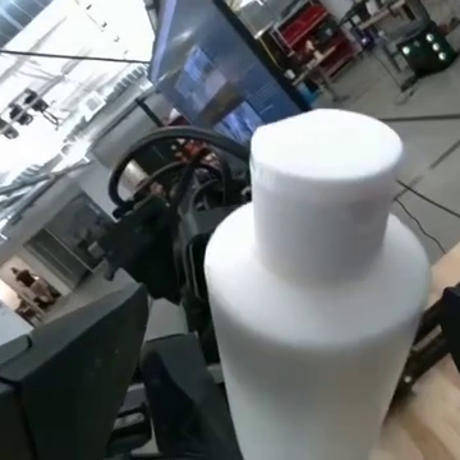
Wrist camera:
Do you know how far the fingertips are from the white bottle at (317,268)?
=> Right now, the white bottle at (317,268) is 3.8 centimeters from the gripper tips.
